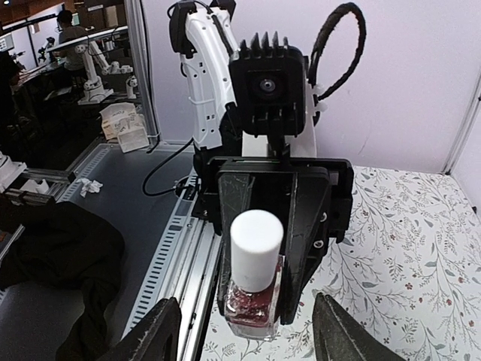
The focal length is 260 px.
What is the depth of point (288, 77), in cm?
11.1
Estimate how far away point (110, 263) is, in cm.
40.8
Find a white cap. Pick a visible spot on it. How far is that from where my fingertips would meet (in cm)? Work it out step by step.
Where the fingertips would meet: at (244, 310), depth ≈ 9.3 cm
White cap: at (256, 229), depth ≈ 7.5 cm
Ahead = object depth − fingertip depth = 7.5 − 9.3 = -1.8 cm
Right of the fingertips ≈ 0.3 cm
Down from the fingertips ≈ -3.7 cm
Distance = √(ahead² + right² + down²) = √((-1.8)² + 0.3² + (-3.7)²) = 4.1 cm
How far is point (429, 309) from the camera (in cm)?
35.8
